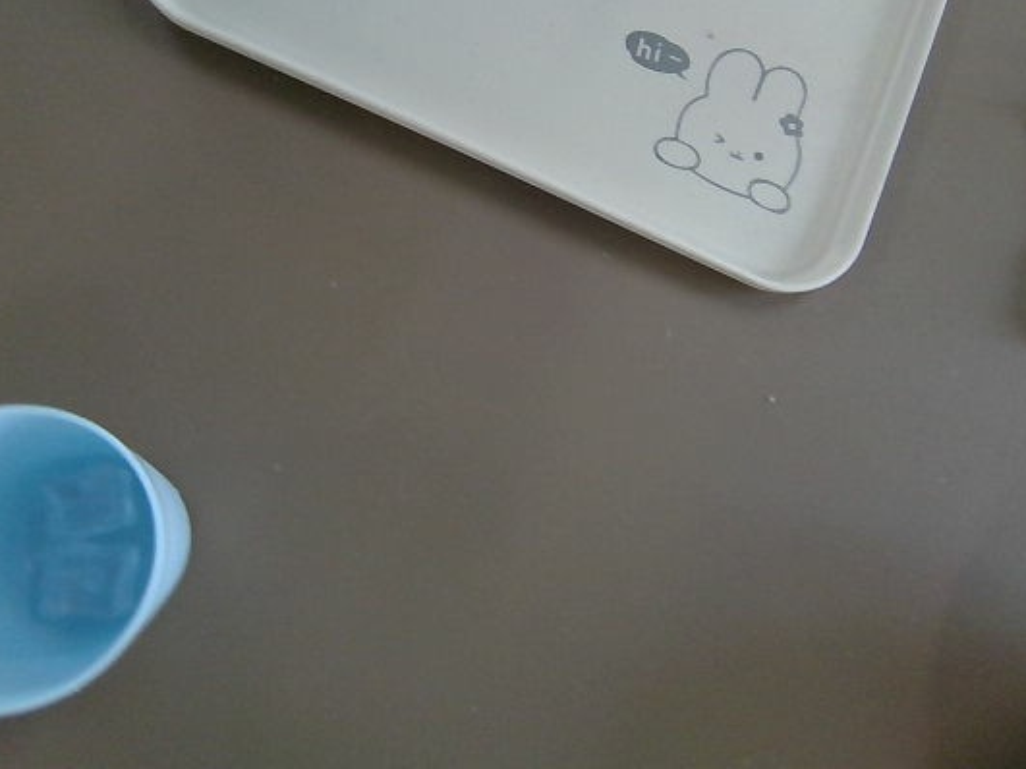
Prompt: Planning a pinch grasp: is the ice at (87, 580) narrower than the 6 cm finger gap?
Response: yes

